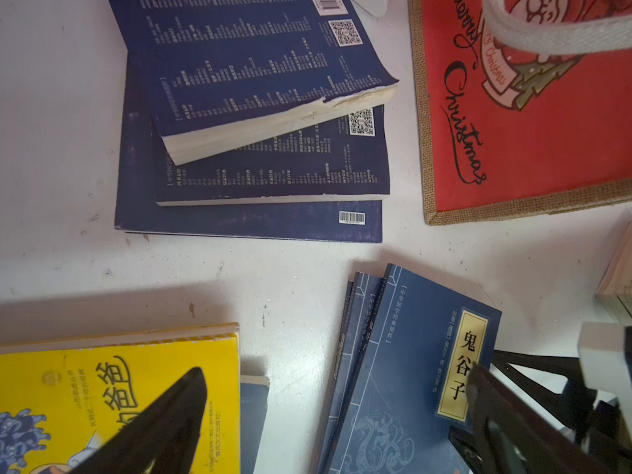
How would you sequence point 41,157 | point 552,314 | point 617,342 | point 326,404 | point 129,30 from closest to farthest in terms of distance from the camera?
point 617,342 → point 129,30 → point 41,157 → point 326,404 → point 552,314

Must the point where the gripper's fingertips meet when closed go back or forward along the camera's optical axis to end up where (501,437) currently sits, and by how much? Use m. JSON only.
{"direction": "back", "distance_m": 0.021}

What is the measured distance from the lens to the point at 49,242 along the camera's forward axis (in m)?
0.20

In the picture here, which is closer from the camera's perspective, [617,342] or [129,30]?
[617,342]

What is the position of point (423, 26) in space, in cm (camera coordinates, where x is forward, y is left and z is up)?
(26.7, -11.3, 20.7)

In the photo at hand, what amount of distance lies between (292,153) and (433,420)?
10.33 inches

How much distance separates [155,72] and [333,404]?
0.883ft

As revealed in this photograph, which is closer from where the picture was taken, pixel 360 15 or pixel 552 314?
pixel 360 15

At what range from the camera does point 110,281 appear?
8.09 inches

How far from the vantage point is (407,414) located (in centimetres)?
24.1

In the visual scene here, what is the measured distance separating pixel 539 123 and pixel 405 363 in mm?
210

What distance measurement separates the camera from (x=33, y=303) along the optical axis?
19.5 centimetres

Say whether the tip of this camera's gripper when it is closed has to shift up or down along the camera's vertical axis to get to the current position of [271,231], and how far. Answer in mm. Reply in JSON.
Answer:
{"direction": "up", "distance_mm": 54}

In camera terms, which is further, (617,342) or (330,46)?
(330,46)

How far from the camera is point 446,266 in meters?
0.28

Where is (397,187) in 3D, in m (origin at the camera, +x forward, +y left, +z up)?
(0.267, -0.085, 0.047)

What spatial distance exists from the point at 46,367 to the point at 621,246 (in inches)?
24.20

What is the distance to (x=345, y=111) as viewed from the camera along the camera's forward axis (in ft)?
0.73

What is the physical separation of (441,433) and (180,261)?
0.28 m

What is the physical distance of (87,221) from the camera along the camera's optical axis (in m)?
0.20

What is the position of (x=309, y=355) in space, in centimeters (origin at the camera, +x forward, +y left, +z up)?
(24.1, 0.5, -10.0)

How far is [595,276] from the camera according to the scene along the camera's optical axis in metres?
0.34

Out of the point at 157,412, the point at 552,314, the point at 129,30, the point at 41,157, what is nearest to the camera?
the point at 157,412

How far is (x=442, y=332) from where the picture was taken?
0.25m

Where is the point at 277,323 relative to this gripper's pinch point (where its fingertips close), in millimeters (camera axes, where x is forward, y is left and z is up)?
(138, 39, -21)

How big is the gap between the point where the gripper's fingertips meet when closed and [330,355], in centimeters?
16.1

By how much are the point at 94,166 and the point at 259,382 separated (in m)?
0.19
